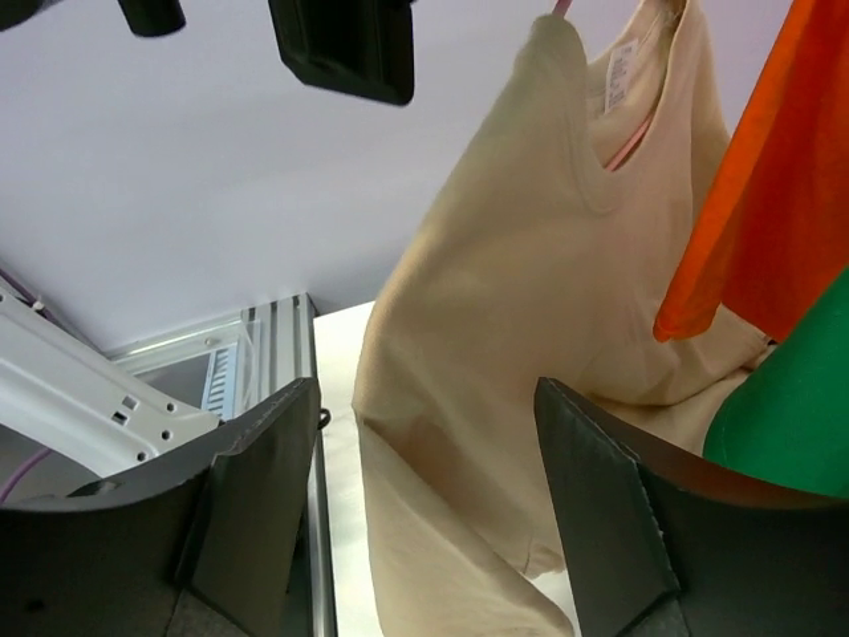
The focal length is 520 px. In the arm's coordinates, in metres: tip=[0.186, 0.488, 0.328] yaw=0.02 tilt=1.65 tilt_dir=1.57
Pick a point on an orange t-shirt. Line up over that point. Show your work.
Orange t-shirt: at (767, 248)
Going straight down, the gripper lands at: (423, 391)
Gap right in the image ≈ 0.157 m
Gap up in the image ≈ 0.110 m
Image right, in the arm's axes = (cos(yaw), sin(yaw)) = (cos(0.02), sin(0.02)) = (1.000, 0.020)
Image up, in the arm's axes = (-sin(yaw), cos(yaw)) = (-0.020, 1.000)
Move = gap right × image right + gap up × image up = 0.157 × (1.000, 0.020) + 0.110 × (-0.020, 1.000) = (0.155, 0.113) m
New position = tip + move = (0.186, 0.488) + (0.155, 0.113) = (0.341, 0.601) m
Length of the move = √(0.155² + 0.113²) = 0.192 m
Already lined up (within 0.02 m)? 0.192 ≥ 0.02, so no
